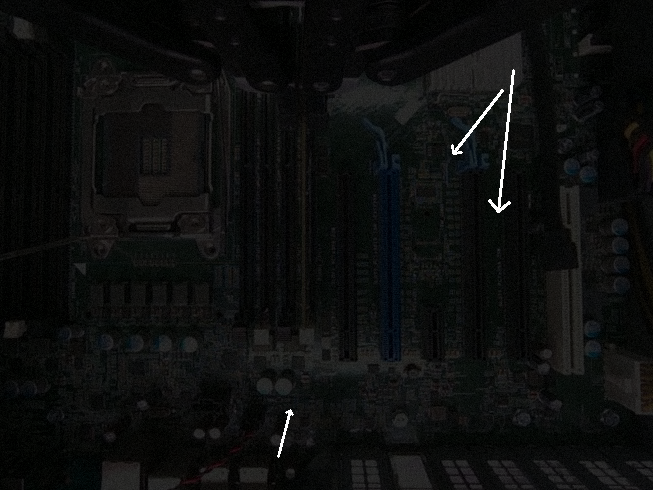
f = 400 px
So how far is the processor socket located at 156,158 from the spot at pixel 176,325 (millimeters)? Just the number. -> 84
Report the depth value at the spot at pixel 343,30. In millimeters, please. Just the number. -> 81
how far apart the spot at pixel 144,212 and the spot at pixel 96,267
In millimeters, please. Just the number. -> 39
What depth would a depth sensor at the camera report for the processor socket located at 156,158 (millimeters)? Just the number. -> 200
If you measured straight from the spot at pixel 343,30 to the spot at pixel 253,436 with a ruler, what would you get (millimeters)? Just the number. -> 185
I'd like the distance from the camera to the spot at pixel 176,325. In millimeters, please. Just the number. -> 200
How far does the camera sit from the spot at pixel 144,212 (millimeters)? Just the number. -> 197
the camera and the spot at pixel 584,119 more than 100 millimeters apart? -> yes
